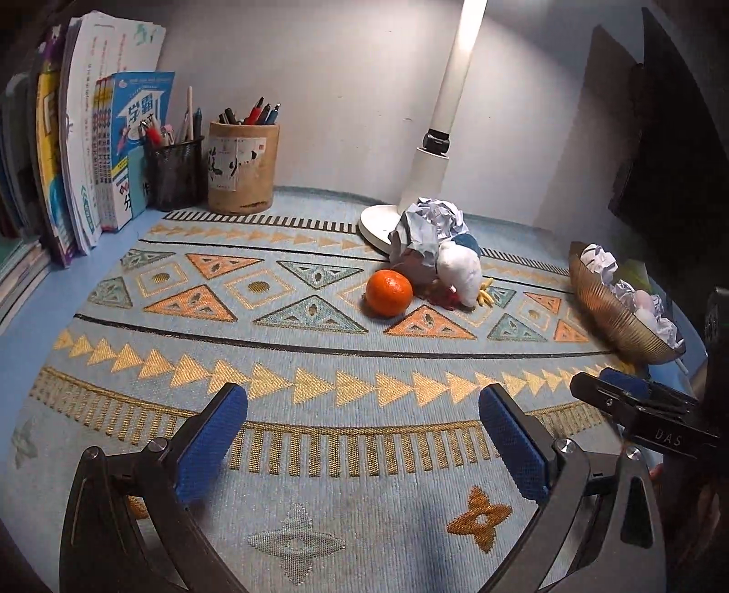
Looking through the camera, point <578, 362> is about 9.3 in away.
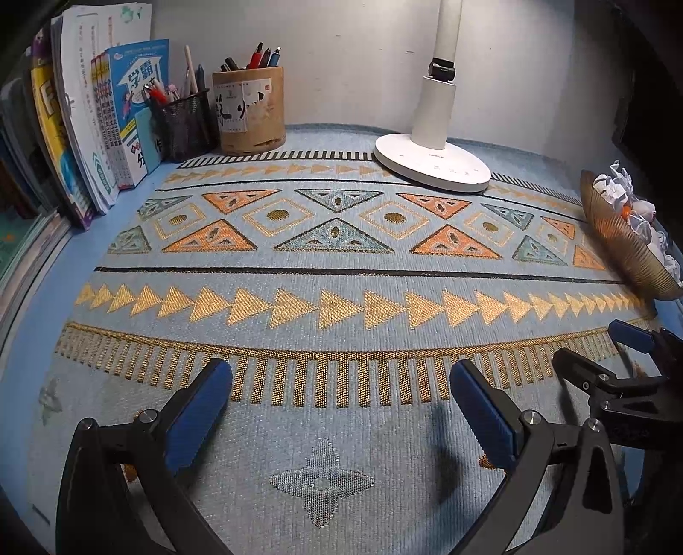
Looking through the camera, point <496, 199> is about 10.5 in away.
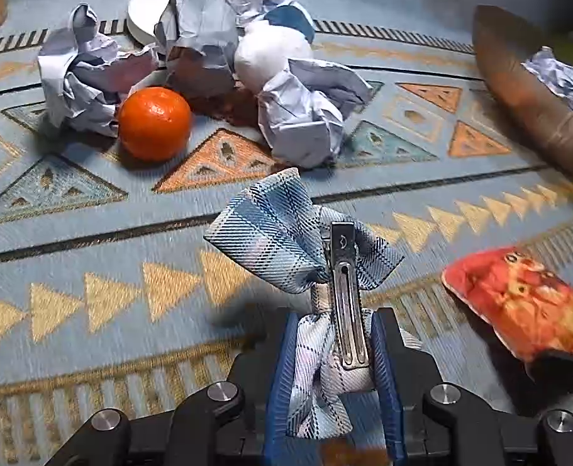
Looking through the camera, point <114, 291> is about 5.9 in away.
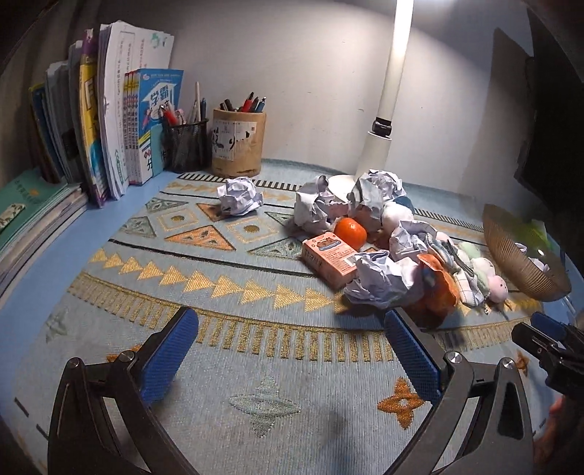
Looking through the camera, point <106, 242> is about 8.1 in away.
